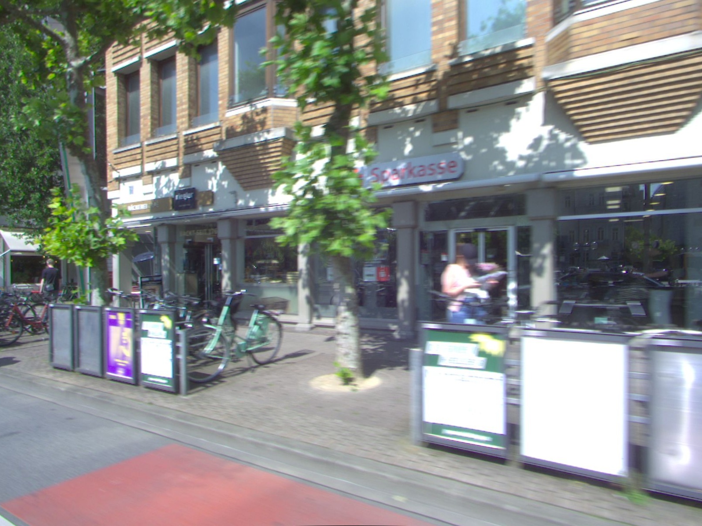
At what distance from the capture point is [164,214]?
1248cm

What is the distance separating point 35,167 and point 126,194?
243 inches

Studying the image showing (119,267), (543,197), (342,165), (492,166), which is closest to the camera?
(342,165)

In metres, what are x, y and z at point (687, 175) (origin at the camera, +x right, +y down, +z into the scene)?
(4.81, -1.20, 6.19)

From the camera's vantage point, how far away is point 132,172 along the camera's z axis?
42.8ft

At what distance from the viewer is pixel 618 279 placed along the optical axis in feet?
31.9

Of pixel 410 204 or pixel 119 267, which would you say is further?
pixel 119 267

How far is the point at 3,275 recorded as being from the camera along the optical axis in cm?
1971

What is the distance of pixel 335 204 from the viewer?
4.65 meters

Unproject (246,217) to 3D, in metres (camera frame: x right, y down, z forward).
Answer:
(-2.62, -1.11, 10.78)

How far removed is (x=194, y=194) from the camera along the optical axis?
11.7m

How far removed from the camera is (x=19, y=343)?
873 cm

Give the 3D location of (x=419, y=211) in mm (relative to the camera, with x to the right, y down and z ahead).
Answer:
(1347, -969, 8527)

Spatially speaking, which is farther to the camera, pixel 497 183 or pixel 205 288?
pixel 205 288

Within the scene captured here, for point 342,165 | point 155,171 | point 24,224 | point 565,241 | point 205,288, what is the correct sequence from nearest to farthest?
point 342,165, point 565,241, point 155,171, point 205,288, point 24,224

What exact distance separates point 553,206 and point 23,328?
34.3 ft

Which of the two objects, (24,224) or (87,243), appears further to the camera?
(24,224)

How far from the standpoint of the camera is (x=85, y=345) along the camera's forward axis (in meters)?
6.14

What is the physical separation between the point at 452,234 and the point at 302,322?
12.4 feet

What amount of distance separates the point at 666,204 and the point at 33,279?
1046 inches

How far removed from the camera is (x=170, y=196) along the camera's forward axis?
1230cm

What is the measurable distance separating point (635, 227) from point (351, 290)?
49.4 feet

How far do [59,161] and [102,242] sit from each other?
442 inches
